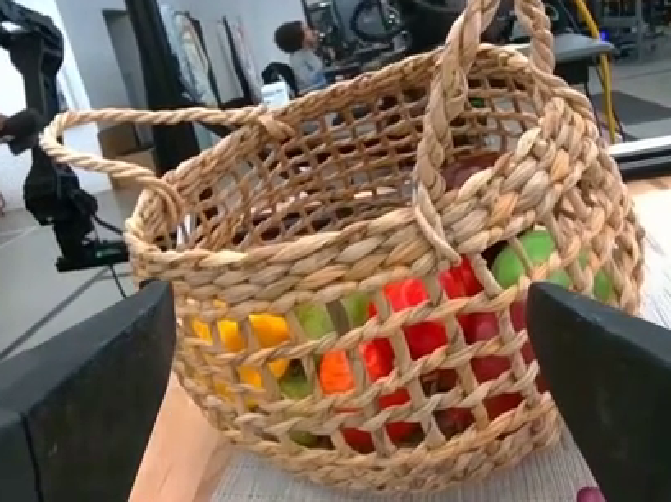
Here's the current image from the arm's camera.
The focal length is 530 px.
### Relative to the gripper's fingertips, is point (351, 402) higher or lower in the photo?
lower

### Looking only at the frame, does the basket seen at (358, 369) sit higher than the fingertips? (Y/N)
N

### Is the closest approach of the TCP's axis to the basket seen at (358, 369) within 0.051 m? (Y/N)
N

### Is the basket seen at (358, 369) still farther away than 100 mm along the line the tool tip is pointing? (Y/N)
N

